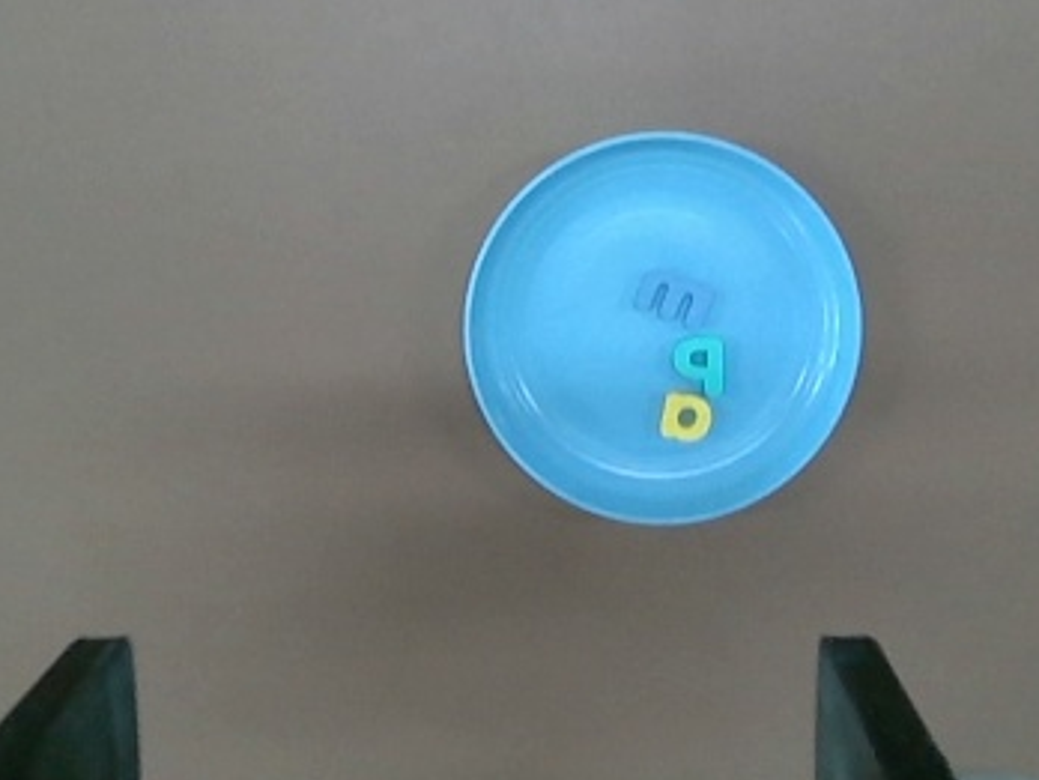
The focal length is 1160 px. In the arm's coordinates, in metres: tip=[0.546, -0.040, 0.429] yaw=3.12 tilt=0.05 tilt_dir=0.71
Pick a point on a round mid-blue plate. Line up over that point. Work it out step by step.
Round mid-blue plate: pixel (667, 294)
Spot straight below the gripper: (562, 247)
Gap right in the picture ~ 0.053 m
Gap up in the picture ~ -0.025 m
Picture right, in the arm's axes = (cos(yaw), sin(yaw)) = (cos(3.12), sin(3.12)) = (-1.000, 0.022)
Picture up, in the arm's axes = (-sin(yaw), cos(yaw)) = (-0.022, -1.000)
Move = gap right * picture right + gap up * picture up = 0.053 * (-1.000, 0.022) + (-0.025) * (-0.022, -1.000) = (-0.052, 0.026) m
Target = tip + move = (0.546, -0.040) + (-0.052, 0.026) = (0.494, -0.014) m
Distance to move = sqrt((-0.052)**2 + 0.026**2) = 0.058 m
Lined up before moving (within 0.02 m)? 0.058 >= 0.02, so no
